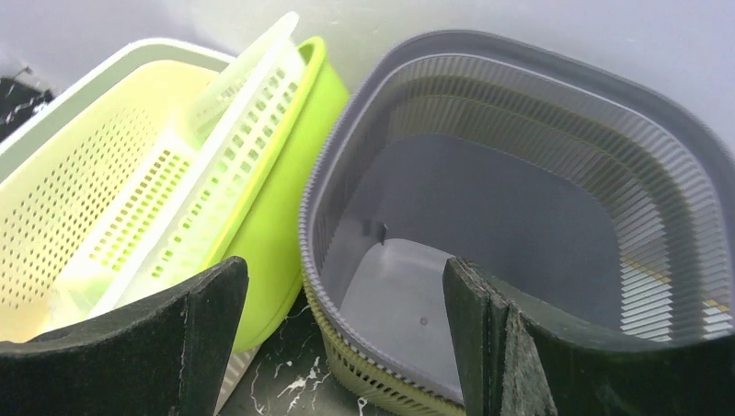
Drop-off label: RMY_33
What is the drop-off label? The drop-off label is RMY_33.
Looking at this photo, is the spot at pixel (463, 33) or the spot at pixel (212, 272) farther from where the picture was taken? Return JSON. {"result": "spot at pixel (463, 33)"}
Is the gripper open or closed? The gripper is open.
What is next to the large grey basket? A bright green plastic container is next to the large grey basket.
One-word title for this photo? Baskets
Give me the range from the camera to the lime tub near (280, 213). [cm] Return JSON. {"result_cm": 25.7}
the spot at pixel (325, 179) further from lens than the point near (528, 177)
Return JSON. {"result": false}
